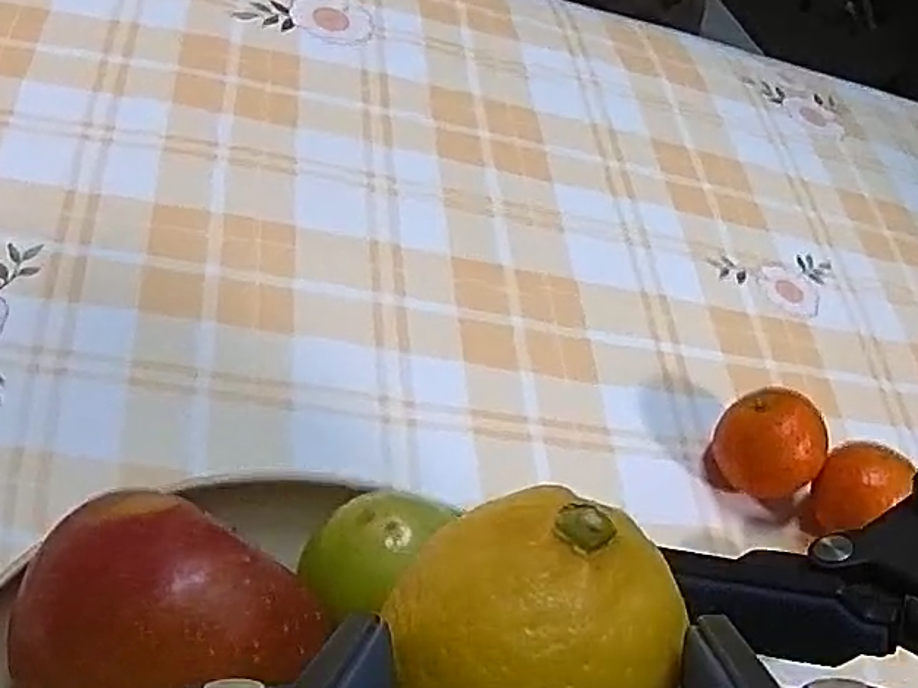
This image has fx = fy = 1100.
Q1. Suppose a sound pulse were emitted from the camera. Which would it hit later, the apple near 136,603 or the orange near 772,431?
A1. The orange

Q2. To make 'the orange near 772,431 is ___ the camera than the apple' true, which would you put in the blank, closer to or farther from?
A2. Farther from

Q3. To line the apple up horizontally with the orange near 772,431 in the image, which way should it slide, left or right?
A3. Right

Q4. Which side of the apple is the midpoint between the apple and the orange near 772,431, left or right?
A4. Right

